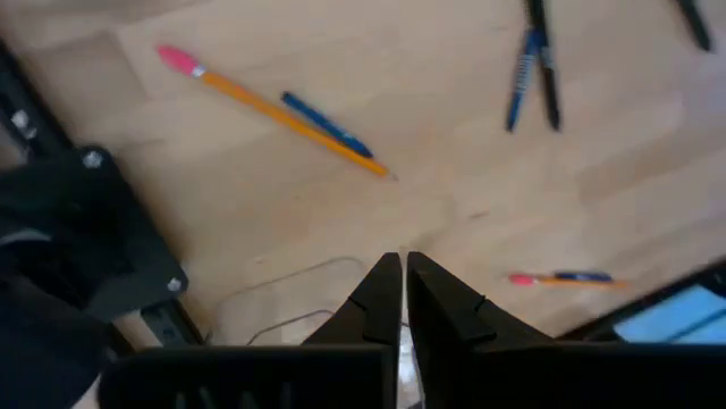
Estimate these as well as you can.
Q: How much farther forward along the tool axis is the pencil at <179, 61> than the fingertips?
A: 17 centimeters
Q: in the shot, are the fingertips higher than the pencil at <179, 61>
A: no
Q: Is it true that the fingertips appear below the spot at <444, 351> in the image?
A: no
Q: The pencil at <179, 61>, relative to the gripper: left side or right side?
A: left
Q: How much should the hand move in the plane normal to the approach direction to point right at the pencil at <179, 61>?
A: left by 14 centimeters, up by 6 centimeters
